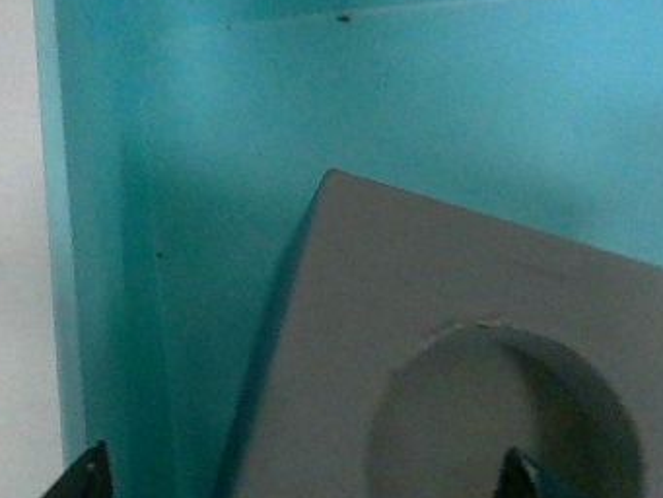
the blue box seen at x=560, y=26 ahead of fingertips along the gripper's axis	18 cm
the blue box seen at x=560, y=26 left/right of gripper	Right
